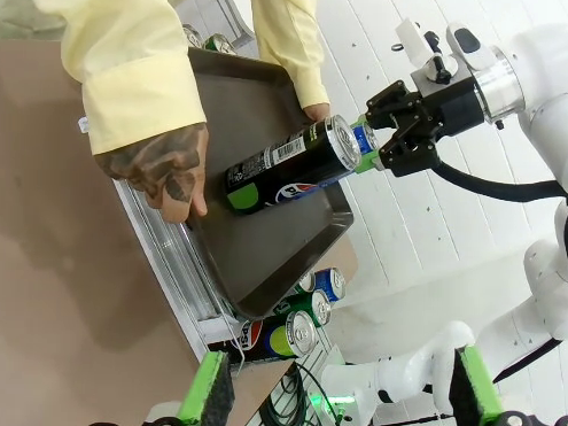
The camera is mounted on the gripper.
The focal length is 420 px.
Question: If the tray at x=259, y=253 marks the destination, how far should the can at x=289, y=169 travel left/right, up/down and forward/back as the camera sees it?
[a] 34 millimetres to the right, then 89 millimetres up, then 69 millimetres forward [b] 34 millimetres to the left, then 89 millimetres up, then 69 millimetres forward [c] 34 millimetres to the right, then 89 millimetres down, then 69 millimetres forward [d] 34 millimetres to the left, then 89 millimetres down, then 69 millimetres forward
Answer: d

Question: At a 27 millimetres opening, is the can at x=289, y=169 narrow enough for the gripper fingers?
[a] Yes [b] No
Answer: b

